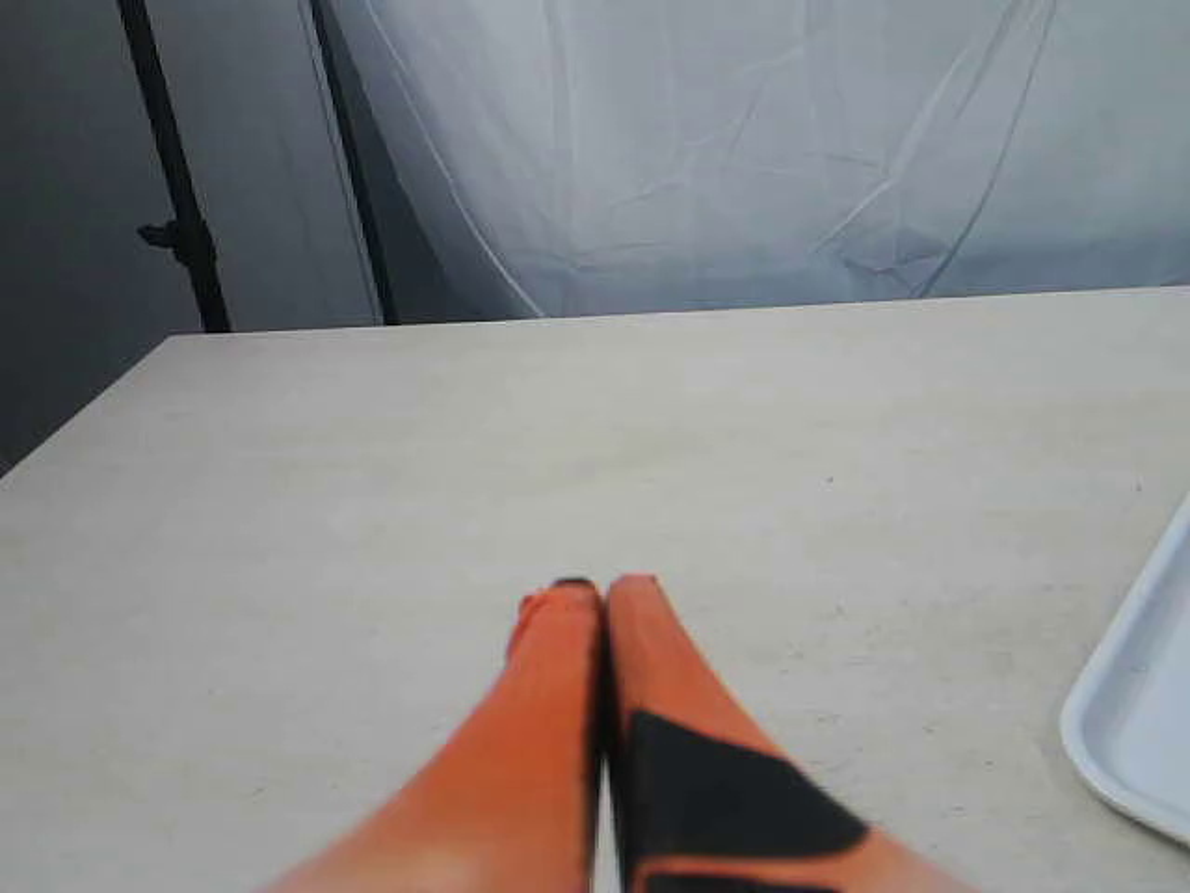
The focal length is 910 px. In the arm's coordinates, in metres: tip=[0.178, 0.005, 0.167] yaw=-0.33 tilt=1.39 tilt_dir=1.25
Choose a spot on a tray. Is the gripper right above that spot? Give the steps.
Tray: at (1138, 715)
Where the gripper would land: below the picture
Gap right in the picture ≈ 0.195 m
Gap up in the picture ≈ 0.152 m
Picture right, in the arm's axes = (cos(yaw), sin(yaw)) = (cos(-0.33), sin(-0.33)) = (0.946, -0.324)
Picture up, in the arm's axes = (-sin(yaw), cos(yaw)) = (0.324, 0.946)
Move = gap right × picture right + gap up × picture up = 0.195 × (0.946, -0.324) + 0.152 × (0.324, 0.946) = (0.234, 0.081) m
Target = tip + move = (0.178, 0.005) + (0.234, 0.081) = (0.412, 0.086) m
Distance to move = √(0.234² + 0.081²) = 0.248 m
Lined up (within 0.02 m)? 0.248 ≥ 0.02, so no
